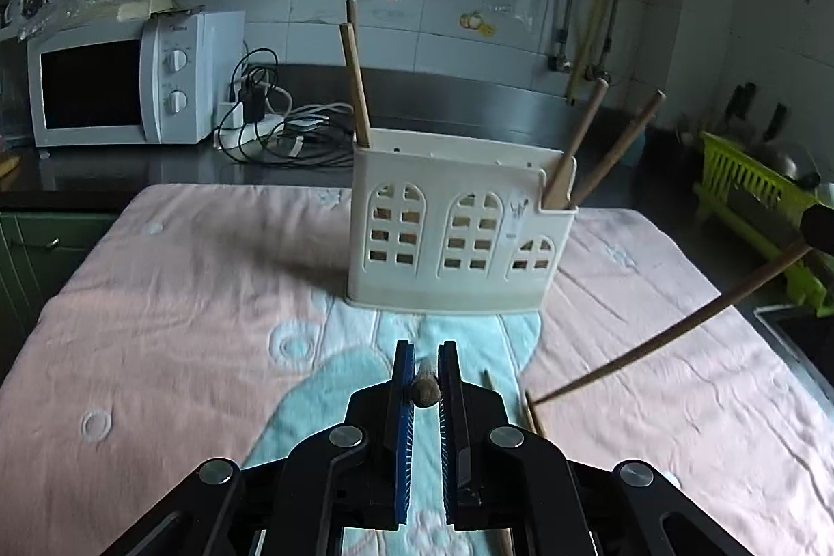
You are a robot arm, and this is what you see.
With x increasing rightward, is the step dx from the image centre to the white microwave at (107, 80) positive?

No

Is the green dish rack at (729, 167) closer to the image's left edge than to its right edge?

No

